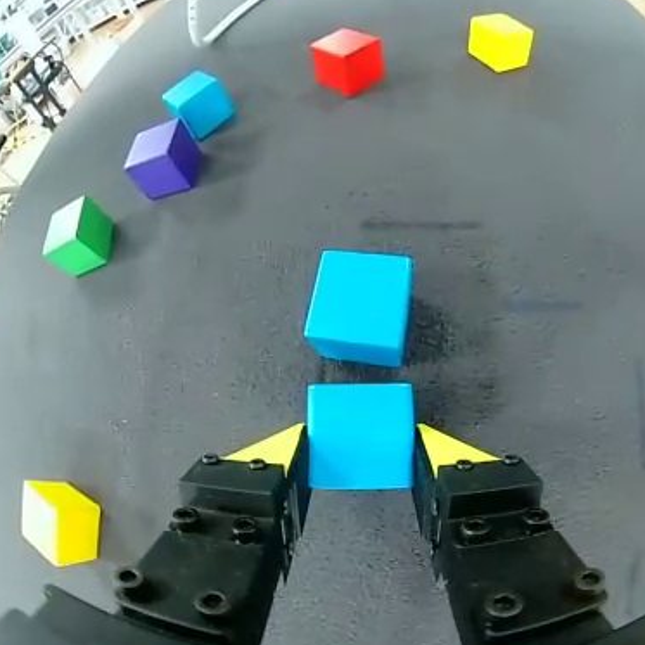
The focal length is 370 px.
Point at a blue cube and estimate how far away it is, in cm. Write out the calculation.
Location: (360, 429)
Edges: (308, 437), (414, 437)
Size in the image = 414 - 308 = 106 px
True size ~ 2.9 cm
Depth = focal length * true size / size in the image = 370 * 2.9 / 106 = 10.1 cm
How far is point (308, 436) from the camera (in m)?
0.10
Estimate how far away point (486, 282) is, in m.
0.14
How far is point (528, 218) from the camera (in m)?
0.15
